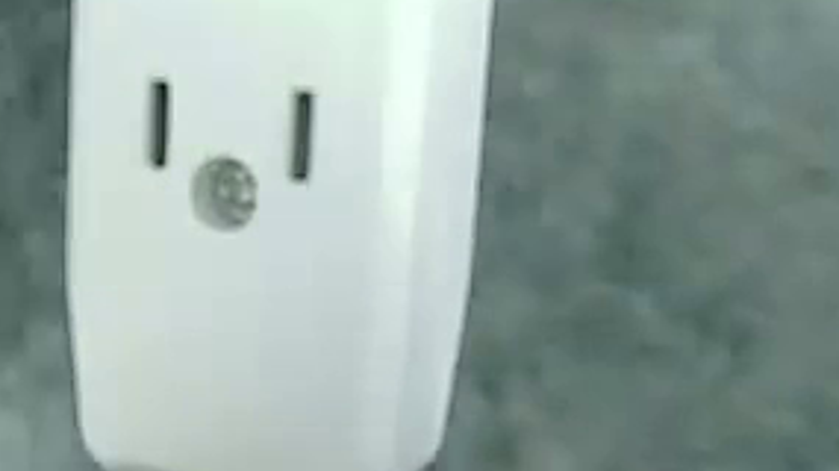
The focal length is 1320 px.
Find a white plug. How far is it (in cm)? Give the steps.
Pixel: (278, 19)
Endpoints: (67, 214), (471, 224)
Apparent span = √((471 - 67)² + (224 - 214)²) = 404 px
True span ≈ 3.5 cm
Depth = focal length × true span / apparent span = 1320 × 3.5 / 404 = 11.4 cm
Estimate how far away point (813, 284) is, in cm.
15.4
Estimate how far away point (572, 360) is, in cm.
15.3
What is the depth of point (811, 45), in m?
0.14
